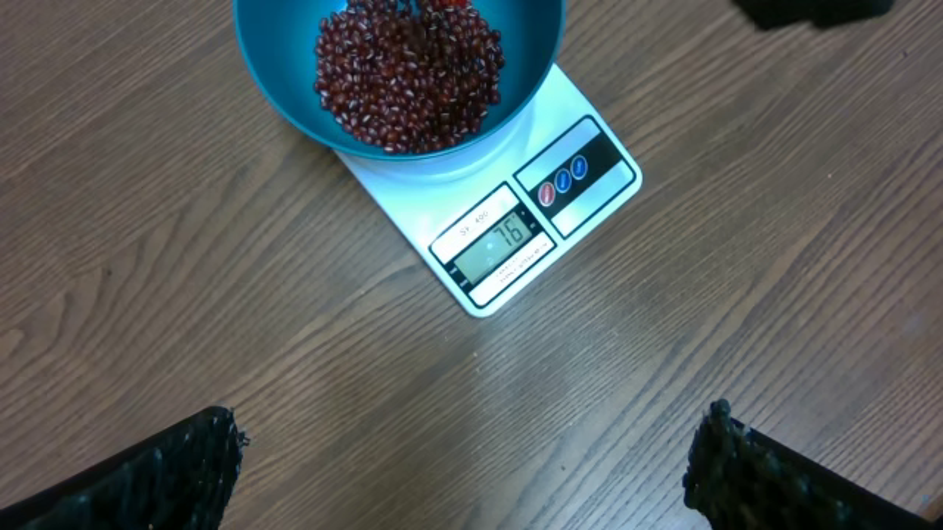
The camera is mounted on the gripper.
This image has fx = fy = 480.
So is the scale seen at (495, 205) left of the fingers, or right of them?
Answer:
Right
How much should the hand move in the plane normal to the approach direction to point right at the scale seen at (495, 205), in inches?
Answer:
0.6 inches to the right, 1.2 inches down
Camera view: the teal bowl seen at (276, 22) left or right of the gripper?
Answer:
Left
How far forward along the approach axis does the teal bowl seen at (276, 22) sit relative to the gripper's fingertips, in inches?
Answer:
About 8.8 inches
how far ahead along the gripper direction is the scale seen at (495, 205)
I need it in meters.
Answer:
About 0.229 meters
